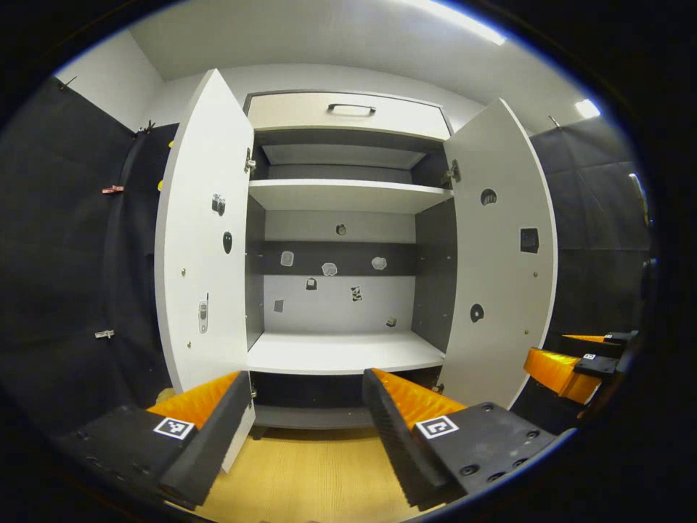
Input: How far is it from the spot at pixel (178, 115) over to the spot at pixel (414, 421)? Give it in cm. No need to be exact. Number only.
Output: 117
Input: How far is it from the spot at pixel (255, 228) over to the spot at pixel (152, 295)? Give it in cm. No need to be exact. Number only.
Output: 46
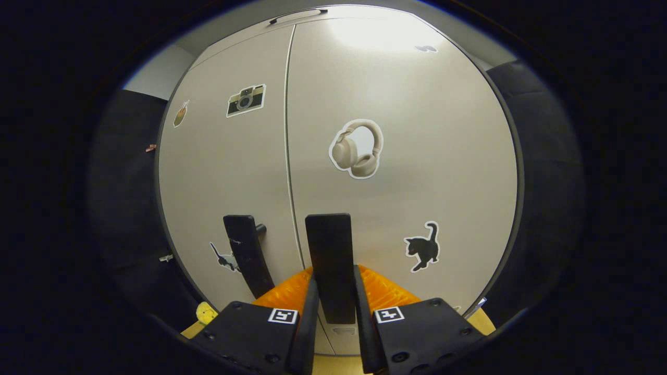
Input: How far is it from the spot at pixel (276, 211) over to the spot at pixel (356, 70)? Give it in cm. No need to be exact. Number only.
Output: 18
Input: How far is it from the spot at pixel (274, 288) over to the spot at pixel (221, 246)? Give it in cm. No need to be exact. Number only.
Output: 12
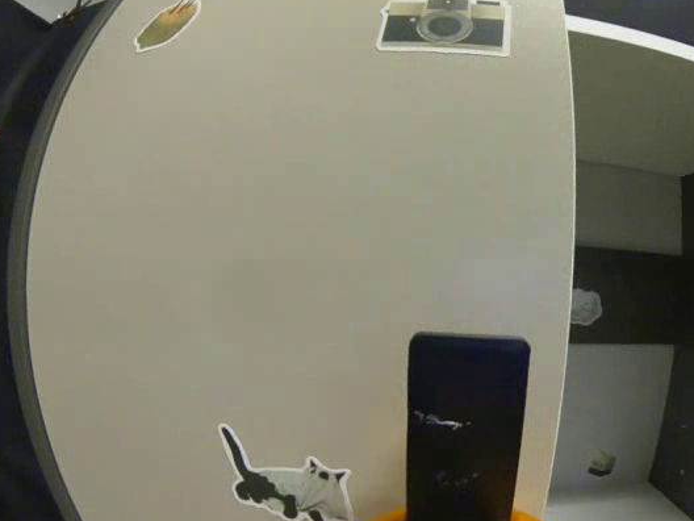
Input: How far is it from the spot at pixel (624, 301) over to the spot at pixel (145, 399)? Give it in cm. No need to be exact. Number only.
Output: 44
Input: How far is it from the spot at pixel (423, 357) over to the spot at pixel (141, 362)? Give it in cm. No need to be exact. Number only.
Output: 12
